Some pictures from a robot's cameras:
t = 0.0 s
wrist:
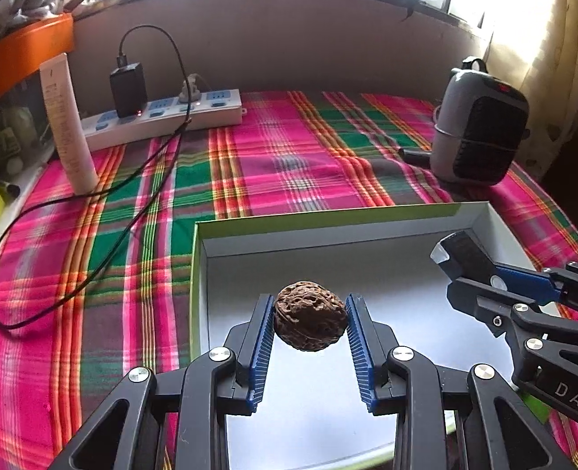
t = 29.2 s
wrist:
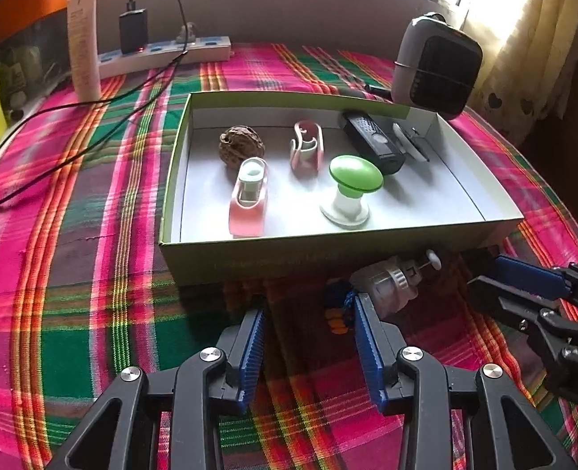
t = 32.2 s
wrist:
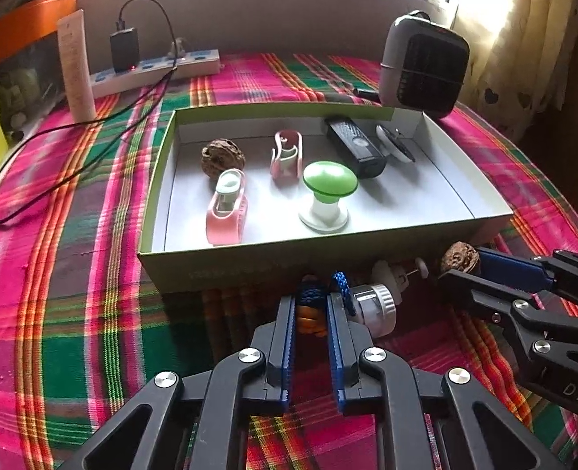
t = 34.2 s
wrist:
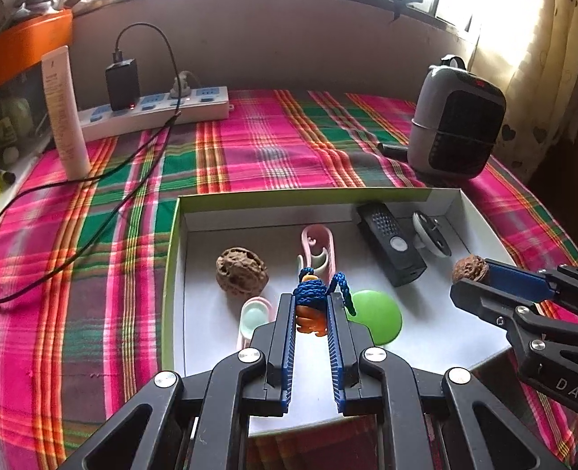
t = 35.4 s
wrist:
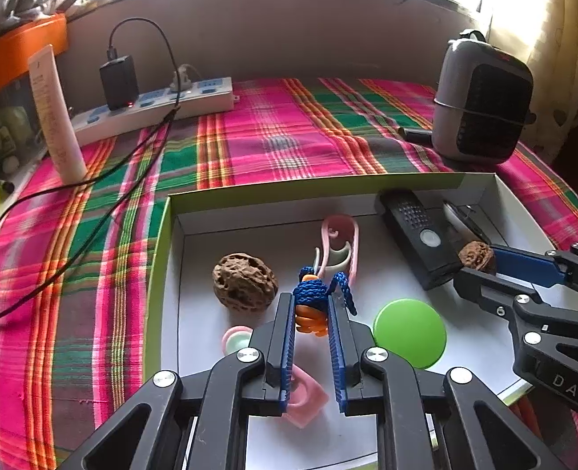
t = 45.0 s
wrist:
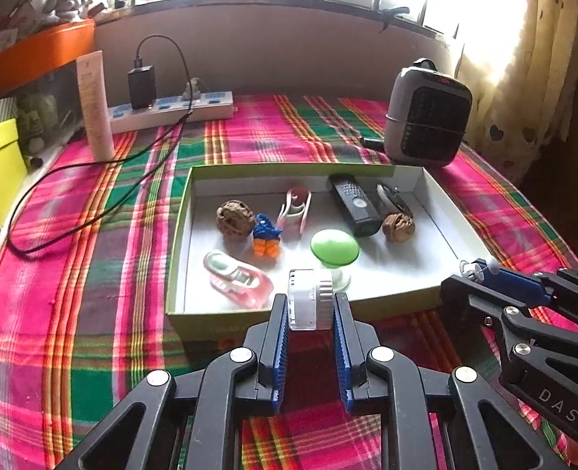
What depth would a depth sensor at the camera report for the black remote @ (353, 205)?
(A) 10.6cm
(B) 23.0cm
B

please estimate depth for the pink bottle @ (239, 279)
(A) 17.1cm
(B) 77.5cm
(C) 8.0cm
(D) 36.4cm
A

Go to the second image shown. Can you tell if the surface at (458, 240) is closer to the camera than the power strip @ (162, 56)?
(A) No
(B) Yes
B

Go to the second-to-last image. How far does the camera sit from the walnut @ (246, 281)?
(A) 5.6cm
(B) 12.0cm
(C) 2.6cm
B

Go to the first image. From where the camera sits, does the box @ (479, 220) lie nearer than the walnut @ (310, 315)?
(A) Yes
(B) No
B

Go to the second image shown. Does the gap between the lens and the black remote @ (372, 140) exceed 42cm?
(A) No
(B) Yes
A

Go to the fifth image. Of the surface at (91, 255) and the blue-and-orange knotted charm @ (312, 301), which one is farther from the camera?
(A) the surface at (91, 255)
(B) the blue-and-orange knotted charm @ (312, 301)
A

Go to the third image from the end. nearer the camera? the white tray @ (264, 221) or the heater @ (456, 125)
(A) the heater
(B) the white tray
B

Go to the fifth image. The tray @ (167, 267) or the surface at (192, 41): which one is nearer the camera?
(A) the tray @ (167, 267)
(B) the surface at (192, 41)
A

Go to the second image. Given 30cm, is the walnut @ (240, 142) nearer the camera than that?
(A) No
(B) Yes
B

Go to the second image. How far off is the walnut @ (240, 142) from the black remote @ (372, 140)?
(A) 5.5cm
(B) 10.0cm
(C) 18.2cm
B

